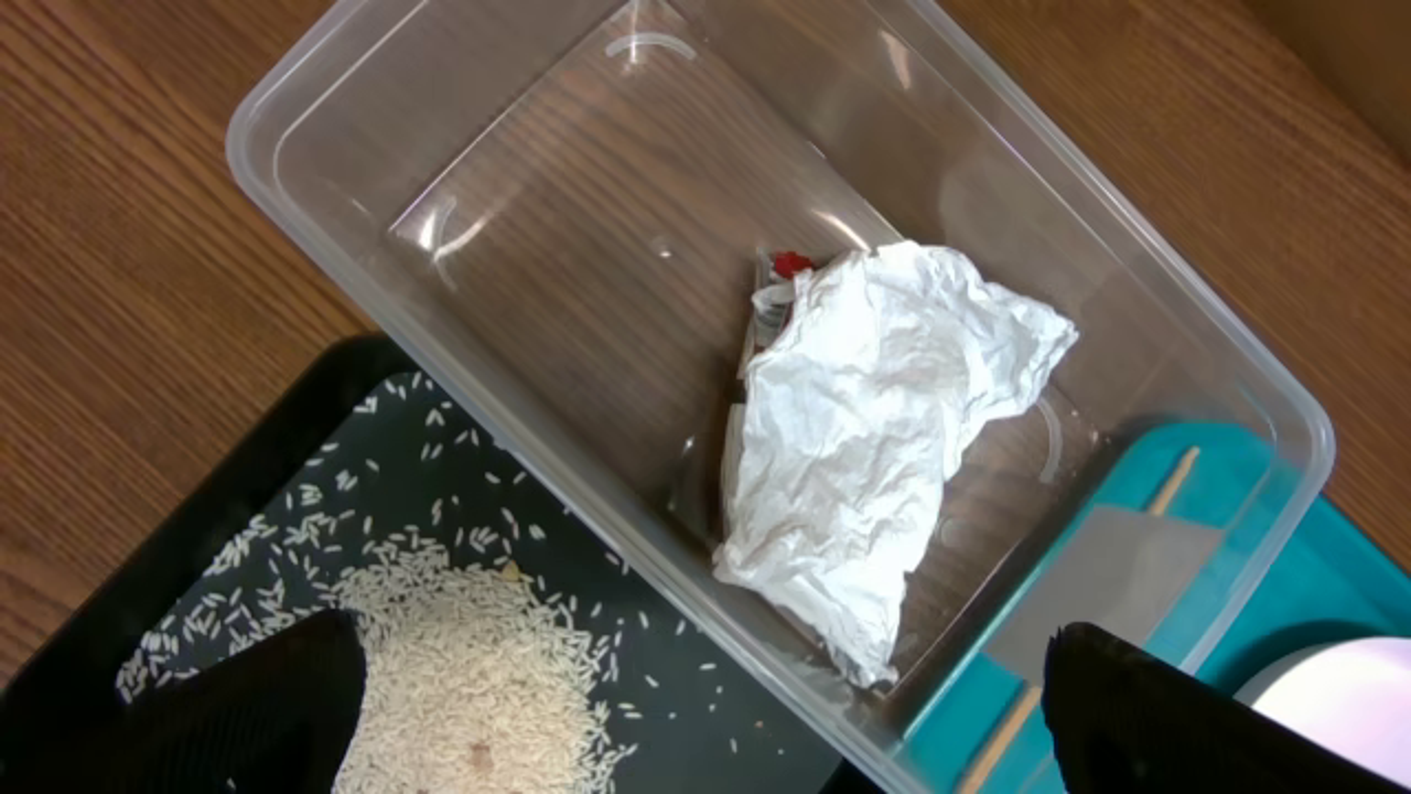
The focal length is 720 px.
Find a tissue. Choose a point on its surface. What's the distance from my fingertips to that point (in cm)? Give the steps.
Where the fingertips would meet: pixel (700, 653), depth ≈ 9.5 cm
Tissue: pixel (885, 442), depth ≈ 25.8 cm
Ahead = object depth - fingertip depth = 25.8 - 9.5 = 16.3 cm
Right of the fingertips ≈ 6.5 cm
Down from the fingertips ≈ -1.8 cm
Straight-line distance = sqrt(ahead^2 + right^2 + down^2) = sqrt(16.3^2 + 6.5^2 + (-1.8)^2) = 17.6 cm
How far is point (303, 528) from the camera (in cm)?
27.7
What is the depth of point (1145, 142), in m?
0.344
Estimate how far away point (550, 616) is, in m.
0.288
